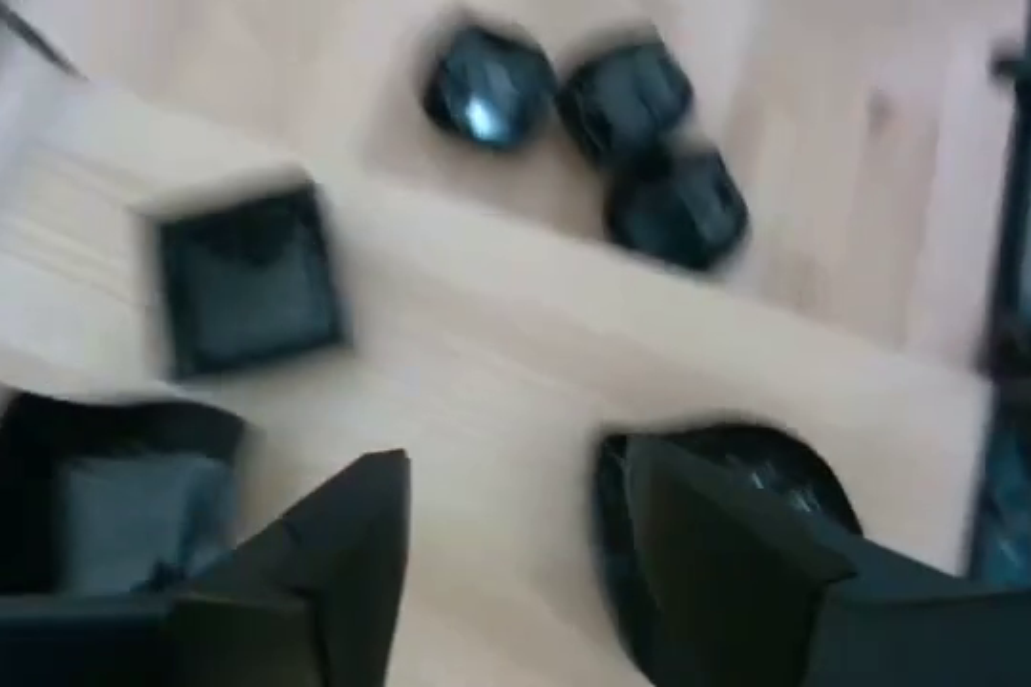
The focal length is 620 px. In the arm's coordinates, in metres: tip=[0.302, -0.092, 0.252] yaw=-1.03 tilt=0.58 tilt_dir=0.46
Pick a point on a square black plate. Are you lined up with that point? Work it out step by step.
Square black plate: at (249, 285)
Going straight down, the gripper lands at: (467, 477)
Offset right in the image ≈ -0.079 m
Offset up in the image ≈ 0.066 m
Image right, in the arm's axes = (cos(yaw), sin(yaw)) = (cos(-1.03), sin(-1.03)) = (0.515, -0.857)
Image up, in the arm's axes = (-sin(yaw), cos(yaw)) = (0.857, 0.515)
Move = offset right * image right + offset up * image up = -0.079 * (0.515, -0.857) + 0.066 * (0.857, 0.515) = (0.016, 0.102) m
New position = tip + move = (0.302, -0.092) + (0.016, 0.102) = (0.318, 0.010) m
Length of the move = sqrt(0.016^2 + 0.102^2) = 0.103 m
Lined up (within 0.02 m)? 0.103 >= 0.02, so no
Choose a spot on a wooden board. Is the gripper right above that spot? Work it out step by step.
Wooden board: at (533, 340)
Going straight down, the gripper lands at: (467, 477)
Offset right in the image ≈ 0.025 m
Offset up in the image ≈ 0.051 m
Image right, in the arm's axes = (cos(yaw), sin(yaw)) = (cos(-1.03), sin(-1.03)) = (0.515, -0.857)
Image up, in the arm's axes = (-sin(yaw), cos(yaw)) = (0.857, 0.515)
Move = offset right * image right + offset up * image up = 0.025 * (0.515, -0.857) + 0.051 * (0.857, 0.515) = (0.057, 0.005) m
New position = tip + move = (0.302, -0.092) + (0.057, 0.005) = (0.359, -0.087) m
Length of the move = sqrt(0.057^2 + 0.005^2) = 0.057 m
Lined up (within 0.02 m)? 0.057 >= 0.02, so no
